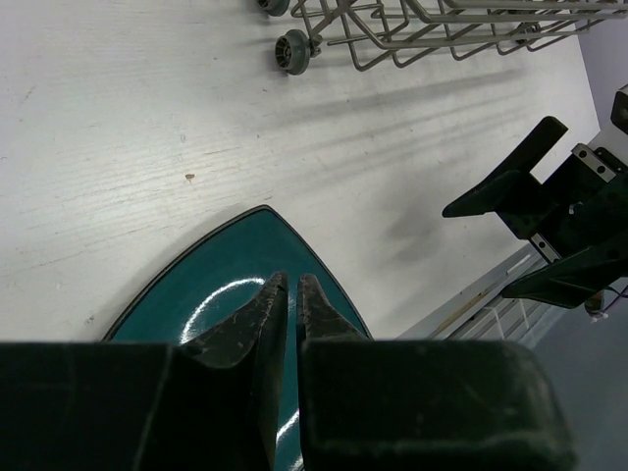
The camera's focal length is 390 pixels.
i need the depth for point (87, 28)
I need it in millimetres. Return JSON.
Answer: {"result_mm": 259}
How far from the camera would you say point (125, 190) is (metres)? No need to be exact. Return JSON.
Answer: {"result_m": 0.26}
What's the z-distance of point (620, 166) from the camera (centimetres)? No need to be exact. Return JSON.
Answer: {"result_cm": 30}
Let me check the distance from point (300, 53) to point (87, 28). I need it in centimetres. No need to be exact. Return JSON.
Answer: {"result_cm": 16}
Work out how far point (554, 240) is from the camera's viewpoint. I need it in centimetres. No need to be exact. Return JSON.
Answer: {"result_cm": 35}
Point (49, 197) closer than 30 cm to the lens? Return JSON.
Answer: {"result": true}
